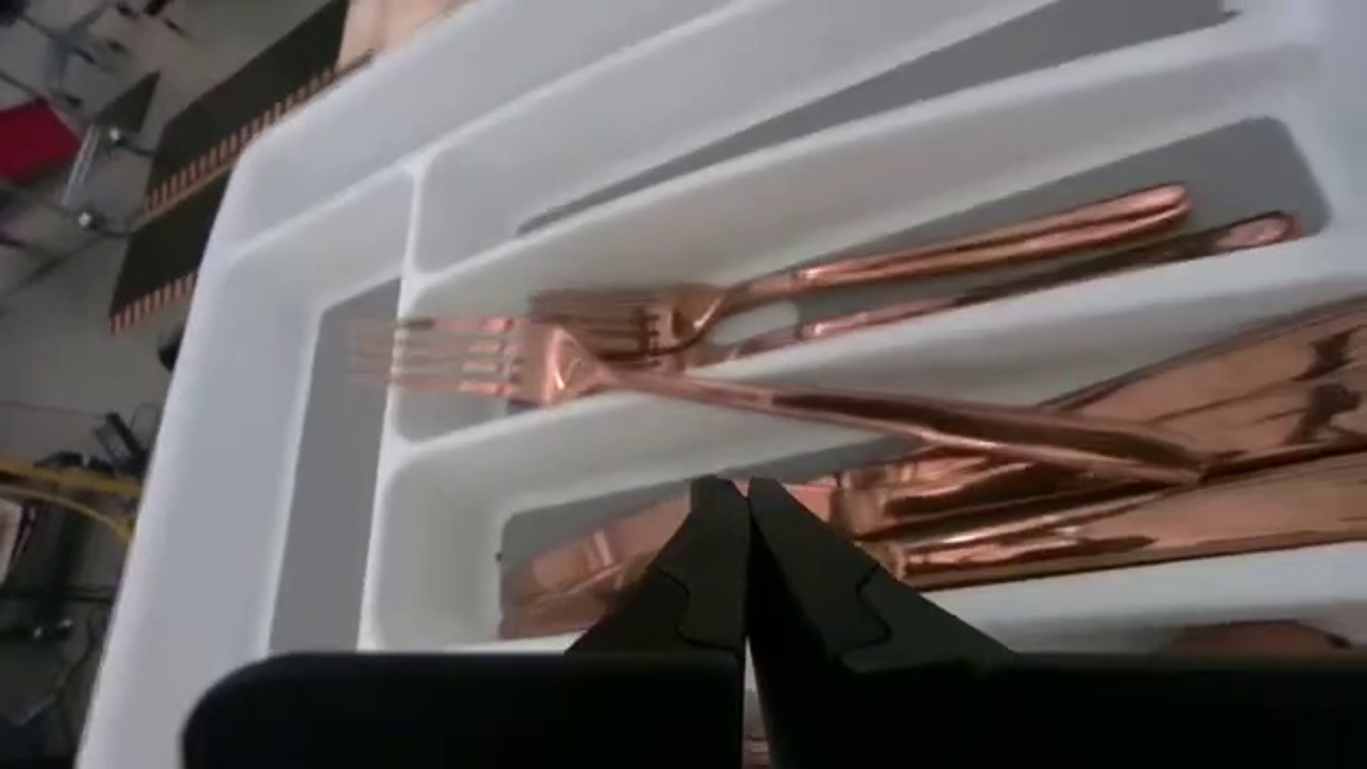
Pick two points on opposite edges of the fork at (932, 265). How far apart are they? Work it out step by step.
Physical size: about 16.3 cm
Edge pixels: (572, 328), (1176, 223)
Size in the image = sqrt((1176 - 572)^2 + (328 - 223)^2) = 613 px
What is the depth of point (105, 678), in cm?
23.3
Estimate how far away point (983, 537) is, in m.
0.155
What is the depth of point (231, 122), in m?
2.640
